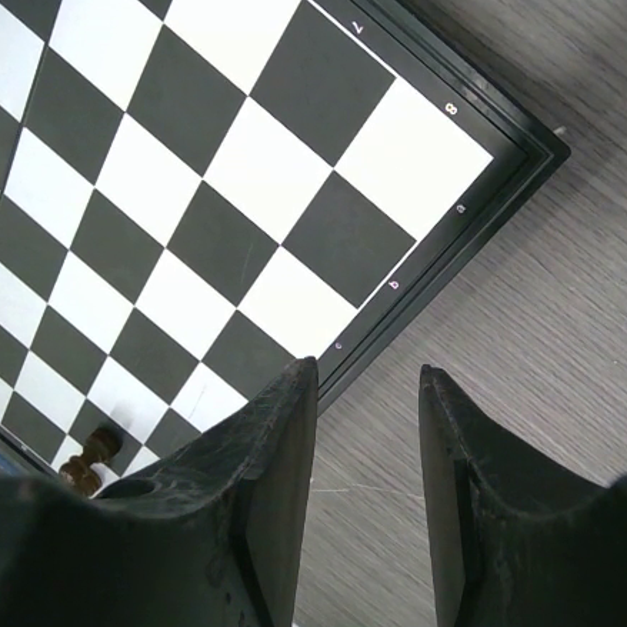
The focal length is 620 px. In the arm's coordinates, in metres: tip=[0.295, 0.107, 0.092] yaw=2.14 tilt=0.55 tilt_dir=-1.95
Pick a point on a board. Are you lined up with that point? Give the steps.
Board: at (147, 183)
Spot straight below the gripper: (431, 283)
Error right in the picture: about -0.108 m
Error up in the picture: about 0.024 m
Picture right, in the arm's axes = (cos(yaw), sin(yaw)) = (cos(2.14), sin(2.14)) = (-0.539, 0.842)
Picture up, in the arm's axes = (-sin(yaw), cos(yaw)) = (-0.842, -0.539)
Move = error right * picture right + error up * picture up = -0.108 * (-0.539, 0.842) + 0.024 * (-0.842, -0.539) = (0.038, -0.104) m
New position = tip + move = (0.295, 0.107) + (0.038, -0.104) = (0.333, 0.003) m
Length of the move = sqrt(0.038^2 + (-0.104)^2) = 0.111 m
Lined up (within 0.02 m)? 0.111 >= 0.02, so no
